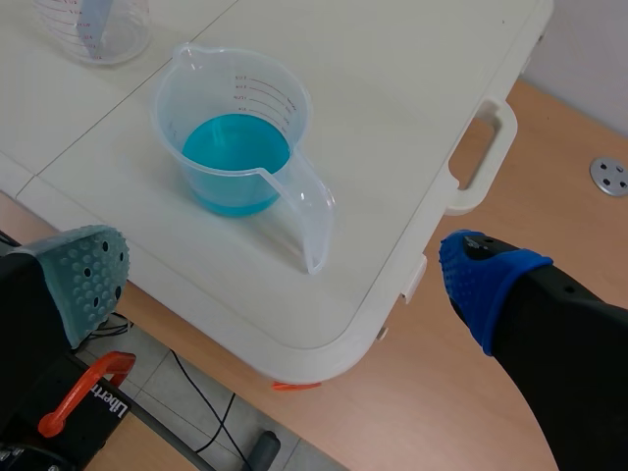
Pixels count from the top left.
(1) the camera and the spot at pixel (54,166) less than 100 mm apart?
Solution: Nope.
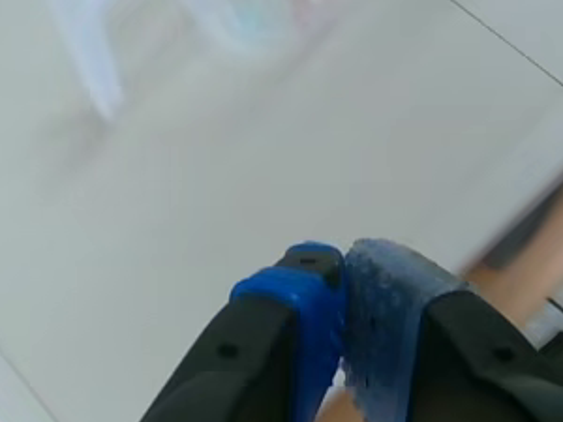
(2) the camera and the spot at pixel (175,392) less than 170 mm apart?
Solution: Yep.
